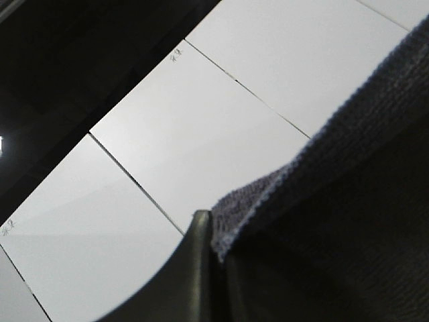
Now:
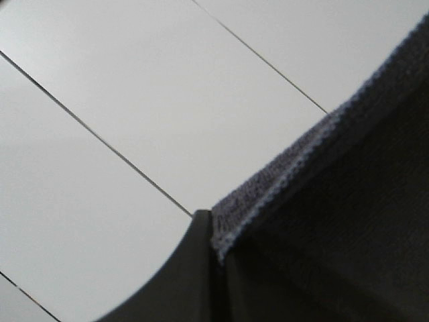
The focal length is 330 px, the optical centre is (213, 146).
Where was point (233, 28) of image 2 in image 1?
[301, 129]
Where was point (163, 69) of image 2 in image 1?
[236, 165]
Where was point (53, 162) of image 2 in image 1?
[133, 248]
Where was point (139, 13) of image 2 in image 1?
[217, 116]
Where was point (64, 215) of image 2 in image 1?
hidden
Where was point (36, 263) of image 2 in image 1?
out of view
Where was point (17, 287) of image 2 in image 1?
out of view
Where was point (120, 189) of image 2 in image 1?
hidden
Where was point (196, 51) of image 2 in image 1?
[266, 149]
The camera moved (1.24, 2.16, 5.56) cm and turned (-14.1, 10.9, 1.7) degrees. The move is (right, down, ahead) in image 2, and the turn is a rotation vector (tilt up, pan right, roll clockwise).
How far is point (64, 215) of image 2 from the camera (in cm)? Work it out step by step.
Match in image 1: hidden, so can't triangulate
Estimated depth ≈ 76.9 cm
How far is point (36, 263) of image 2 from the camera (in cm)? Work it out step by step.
Match in image 1: out of view, so can't triangulate
Estimated depth ≈ 75.1 cm
